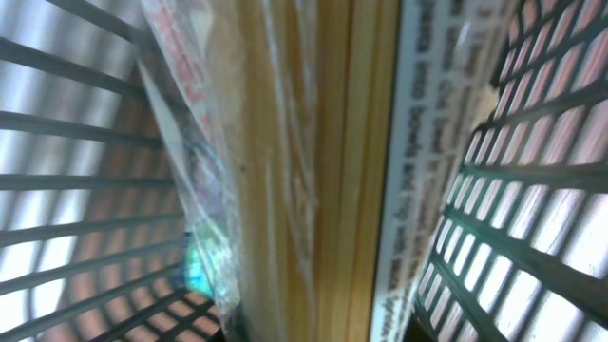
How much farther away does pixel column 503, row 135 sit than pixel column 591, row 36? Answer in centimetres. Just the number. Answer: 5.4
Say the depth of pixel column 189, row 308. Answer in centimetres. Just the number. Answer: 28.2
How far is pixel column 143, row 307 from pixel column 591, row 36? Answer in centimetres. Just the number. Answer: 34.9
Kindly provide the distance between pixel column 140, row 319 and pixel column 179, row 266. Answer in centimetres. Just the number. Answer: 6.9
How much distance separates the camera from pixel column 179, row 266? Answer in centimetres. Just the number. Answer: 31.6
